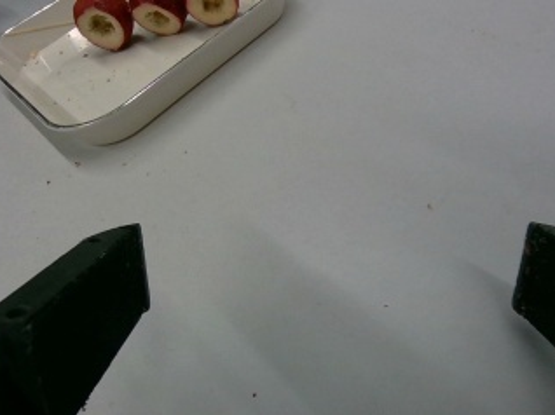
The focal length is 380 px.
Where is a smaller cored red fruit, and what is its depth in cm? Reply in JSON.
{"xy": [103, 18], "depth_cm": 20.8}
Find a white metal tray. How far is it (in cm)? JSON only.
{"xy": [93, 91], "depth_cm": 20.5}
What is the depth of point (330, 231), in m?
0.13
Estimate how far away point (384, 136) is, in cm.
14.5
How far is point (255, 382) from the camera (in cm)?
10.4
